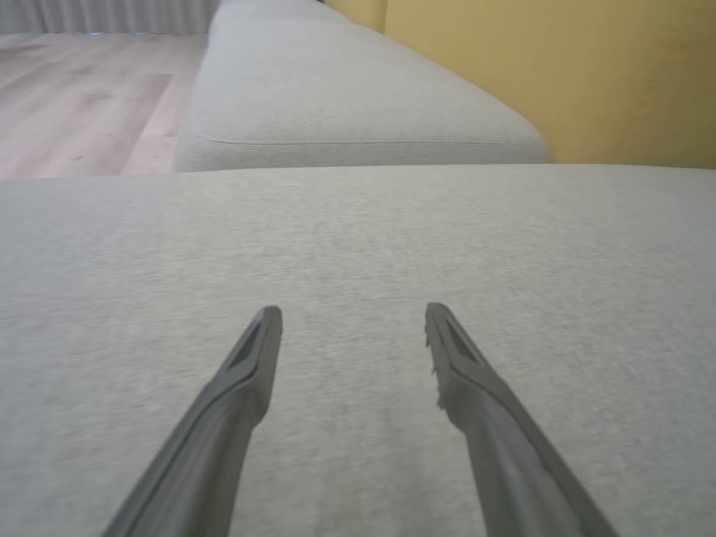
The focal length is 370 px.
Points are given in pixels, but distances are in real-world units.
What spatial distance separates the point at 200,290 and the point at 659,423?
0.673 feet

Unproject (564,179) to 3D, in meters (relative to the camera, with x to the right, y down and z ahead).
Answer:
(0.184, -0.080, 0.330)

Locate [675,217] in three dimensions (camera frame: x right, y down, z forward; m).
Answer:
(0.245, -0.040, 0.279)

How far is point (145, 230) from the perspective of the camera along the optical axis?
8.47 inches

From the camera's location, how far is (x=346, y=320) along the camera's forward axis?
6.56 inches

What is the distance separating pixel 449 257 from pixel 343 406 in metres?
0.11

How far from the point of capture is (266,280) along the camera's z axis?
0.18 meters

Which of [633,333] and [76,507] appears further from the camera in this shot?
[633,333]

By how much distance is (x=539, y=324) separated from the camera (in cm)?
17.3

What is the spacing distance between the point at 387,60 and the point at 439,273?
0.67 m

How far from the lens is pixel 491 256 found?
0.701ft

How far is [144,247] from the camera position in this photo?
0.20 metres

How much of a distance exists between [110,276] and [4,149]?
142.0 cm

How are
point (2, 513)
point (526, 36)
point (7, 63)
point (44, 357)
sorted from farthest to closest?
1. point (7, 63)
2. point (526, 36)
3. point (44, 357)
4. point (2, 513)

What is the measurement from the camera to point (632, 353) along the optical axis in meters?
0.16

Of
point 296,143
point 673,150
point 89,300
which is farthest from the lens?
point 673,150

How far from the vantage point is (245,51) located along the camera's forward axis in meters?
0.72

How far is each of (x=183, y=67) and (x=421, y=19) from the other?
1.60 m

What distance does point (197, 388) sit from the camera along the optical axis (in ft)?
0.44

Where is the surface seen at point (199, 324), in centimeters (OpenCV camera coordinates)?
(-7.0, 2.5, 15.8)

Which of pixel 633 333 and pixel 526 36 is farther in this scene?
pixel 526 36

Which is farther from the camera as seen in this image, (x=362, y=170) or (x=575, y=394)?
(x=362, y=170)

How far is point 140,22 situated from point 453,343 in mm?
3766
